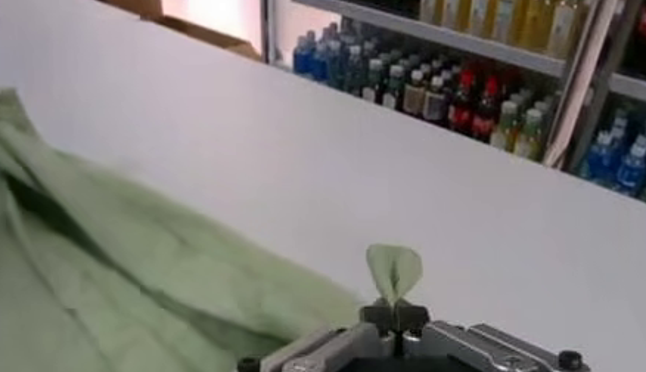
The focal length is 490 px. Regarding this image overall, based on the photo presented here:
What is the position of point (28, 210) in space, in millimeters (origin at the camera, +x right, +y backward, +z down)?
(-248, -446, 21)

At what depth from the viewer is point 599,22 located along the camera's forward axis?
946 millimetres

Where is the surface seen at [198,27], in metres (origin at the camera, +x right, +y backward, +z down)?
(-0.662, -2.778, -0.854)

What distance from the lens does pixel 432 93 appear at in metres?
1.37

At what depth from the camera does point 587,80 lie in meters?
1.01

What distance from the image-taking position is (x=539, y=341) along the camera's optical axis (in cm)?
33.7

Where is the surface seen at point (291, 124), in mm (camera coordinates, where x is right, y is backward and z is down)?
(-37, -611, -74)

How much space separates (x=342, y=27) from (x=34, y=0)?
3.488 ft

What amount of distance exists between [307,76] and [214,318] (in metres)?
1.38

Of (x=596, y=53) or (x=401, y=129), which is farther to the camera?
(x=596, y=53)

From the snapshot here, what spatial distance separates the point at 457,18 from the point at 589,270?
1007mm

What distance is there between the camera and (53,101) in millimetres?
641

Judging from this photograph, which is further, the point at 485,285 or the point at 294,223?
the point at 294,223

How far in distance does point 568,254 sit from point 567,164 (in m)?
0.88

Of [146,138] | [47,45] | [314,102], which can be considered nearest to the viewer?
[146,138]

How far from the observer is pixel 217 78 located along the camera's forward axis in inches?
28.40

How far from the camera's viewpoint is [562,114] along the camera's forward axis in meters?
1.07

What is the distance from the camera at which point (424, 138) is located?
0.59 m

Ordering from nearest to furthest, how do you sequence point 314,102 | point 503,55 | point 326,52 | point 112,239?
point 112,239 → point 314,102 → point 503,55 → point 326,52

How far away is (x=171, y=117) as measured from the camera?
2.018ft

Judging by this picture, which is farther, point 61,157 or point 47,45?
point 47,45

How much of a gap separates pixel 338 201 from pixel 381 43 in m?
1.25

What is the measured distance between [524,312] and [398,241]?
0.12 meters
